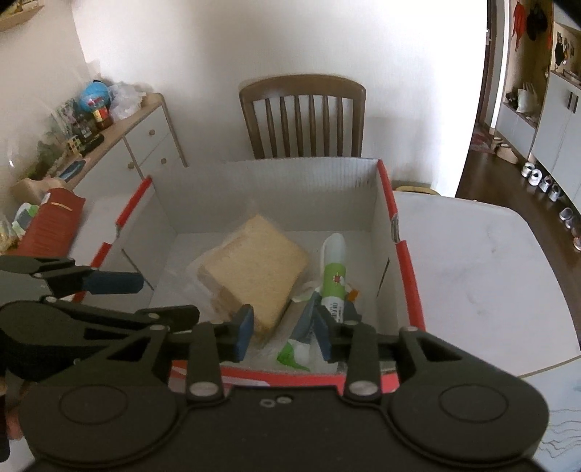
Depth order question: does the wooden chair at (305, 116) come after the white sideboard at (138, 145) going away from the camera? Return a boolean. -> true
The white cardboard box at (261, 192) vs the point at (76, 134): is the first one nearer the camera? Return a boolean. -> true
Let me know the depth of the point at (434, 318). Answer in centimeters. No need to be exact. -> 25 centimeters
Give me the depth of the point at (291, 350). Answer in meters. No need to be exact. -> 0.19 meters
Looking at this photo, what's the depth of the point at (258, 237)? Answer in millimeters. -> 263 millimeters
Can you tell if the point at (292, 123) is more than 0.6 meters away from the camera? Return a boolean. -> true
